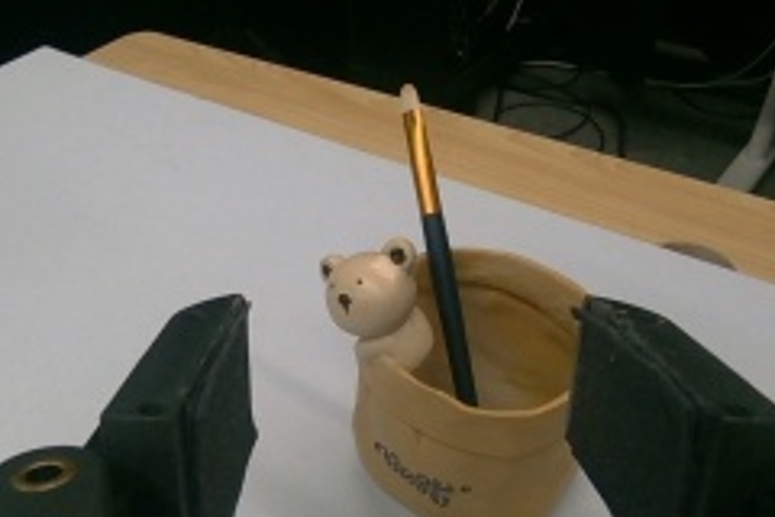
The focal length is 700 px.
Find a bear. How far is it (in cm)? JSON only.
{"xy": [369, 279], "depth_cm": 20.2}
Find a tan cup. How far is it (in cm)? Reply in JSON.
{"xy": [476, 466], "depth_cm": 21.1}
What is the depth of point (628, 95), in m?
1.89
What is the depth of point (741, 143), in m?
1.69
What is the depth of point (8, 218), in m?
0.43
